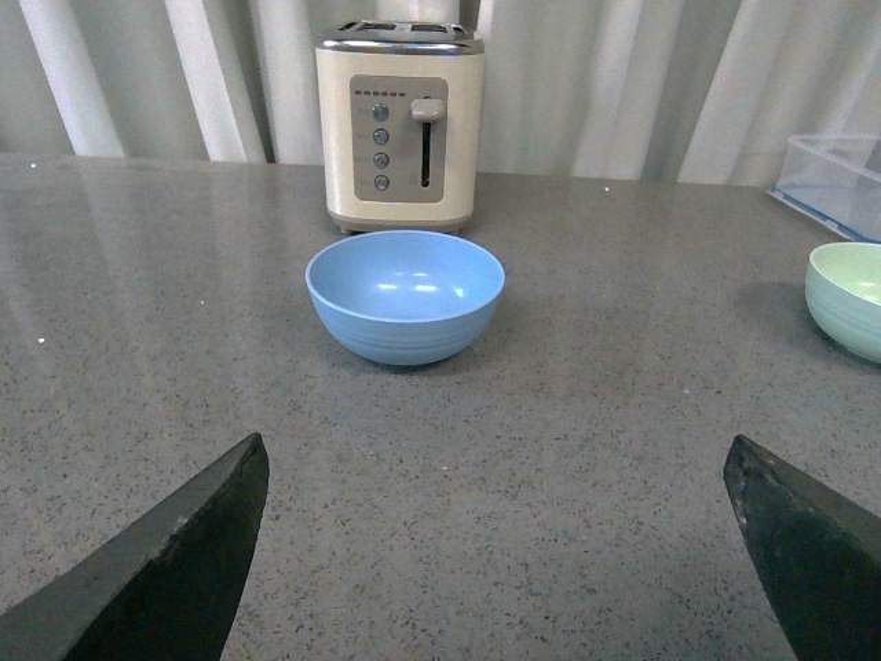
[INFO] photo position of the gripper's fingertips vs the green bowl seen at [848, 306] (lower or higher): lower
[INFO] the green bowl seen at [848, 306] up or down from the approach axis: down
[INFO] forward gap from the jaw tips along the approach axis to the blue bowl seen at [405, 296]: 32.7 centimetres
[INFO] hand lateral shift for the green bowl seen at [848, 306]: right: 28.7 centimetres
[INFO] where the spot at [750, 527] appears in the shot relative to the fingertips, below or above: below
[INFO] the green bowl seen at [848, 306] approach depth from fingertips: 27.4 centimetres
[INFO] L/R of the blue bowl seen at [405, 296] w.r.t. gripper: left
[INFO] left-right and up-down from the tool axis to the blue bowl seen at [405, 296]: left: 3.6 centimetres and down: 12.5 centimetres
